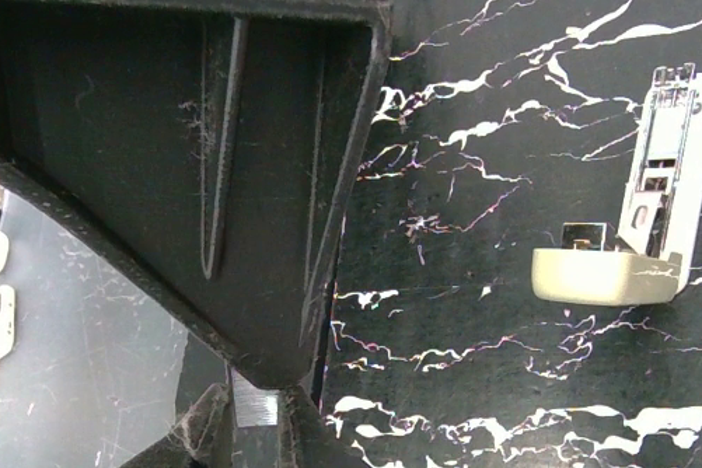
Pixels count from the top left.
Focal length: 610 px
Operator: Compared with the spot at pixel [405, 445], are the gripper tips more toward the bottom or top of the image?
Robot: top
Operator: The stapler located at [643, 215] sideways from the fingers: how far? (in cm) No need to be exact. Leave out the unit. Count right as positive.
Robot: 15
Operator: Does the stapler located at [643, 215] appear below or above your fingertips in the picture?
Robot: above
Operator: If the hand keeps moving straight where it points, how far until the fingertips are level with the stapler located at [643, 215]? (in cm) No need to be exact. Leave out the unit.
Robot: 11
